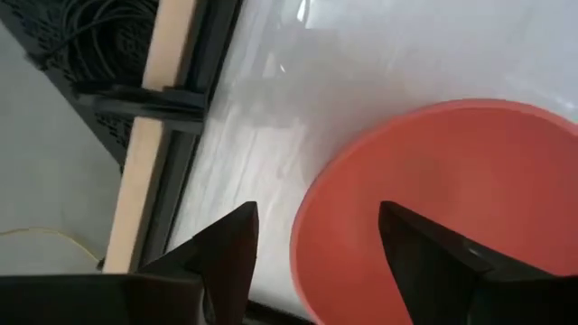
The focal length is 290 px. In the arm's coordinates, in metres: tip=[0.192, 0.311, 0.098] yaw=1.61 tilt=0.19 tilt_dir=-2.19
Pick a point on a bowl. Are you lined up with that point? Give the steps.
Bowl: at (506, 199)
Spot straight below the gripper: (327, 164)
Offset right in the image ~ 0.109 m
Offset up in the image ~ -0.017 m
Image right, in the arm's axes = (cos(yaw), sin(yaw)) = (cos(1.61), sin(1.61)) = (-0.039, 0.999)
Image up, in the arm's axes = (-sin(yaw), cos(yaw)) = (-0.999, -0.039)
Move = offset right * image right + offset up * image up = 0.109 * (-0.039, 0.999) + (-0.017) * (-0.999, -0.039) = (0.013, 0.110) m
New position = tip + move = (0.192, 0.311) + (0.013, 0.110) = (0.205, 0.421) m
Length of the move = sqrt(0.013**2 + 0.110**2) = 0.111 m
Lined up (within 0.02 m)? 0.111 >= 0.02, so no
